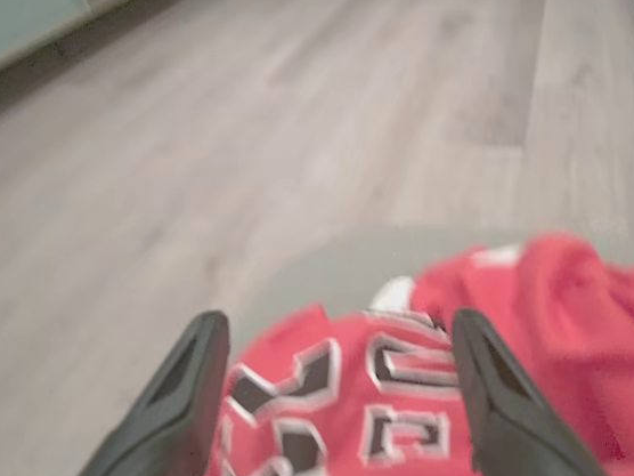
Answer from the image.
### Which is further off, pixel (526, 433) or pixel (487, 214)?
Pixel (487, 214).

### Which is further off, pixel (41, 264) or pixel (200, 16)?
Pixel (200, 16).

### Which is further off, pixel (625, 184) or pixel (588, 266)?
Pixel (625, 184).

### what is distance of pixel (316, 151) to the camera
1.289 metres.

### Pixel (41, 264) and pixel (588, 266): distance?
1.110 metres.

